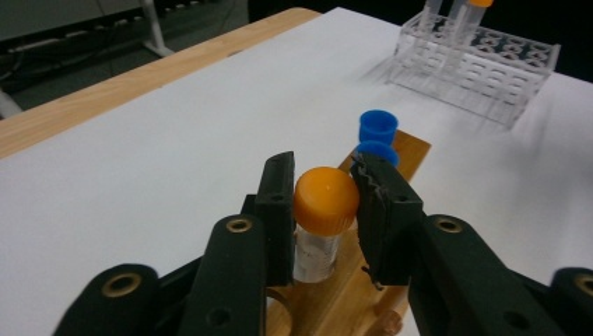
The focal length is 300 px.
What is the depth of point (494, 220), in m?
0.25
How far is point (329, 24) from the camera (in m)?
0.53
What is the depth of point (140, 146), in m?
0.29
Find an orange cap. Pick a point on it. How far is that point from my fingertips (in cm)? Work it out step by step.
Where the fingertips would meet: pixel (322, 188), depth: about 11.4 cm
Orange cap: pixel (326, 191), depth: about 8.5 cm
Ahead = object depth - fingertip depth = 8.5 - 11.4 = -2.9 cm
Right of the fingertips: about -0.1 cm
Down from the fingertips: about -0.1 cm
Distance = sqrt(ahead^2 + right^2 + down^2) = sqrt((-2.9)^2 + (-0.1)^2 + (-0.1)^2) = 2.9 cm
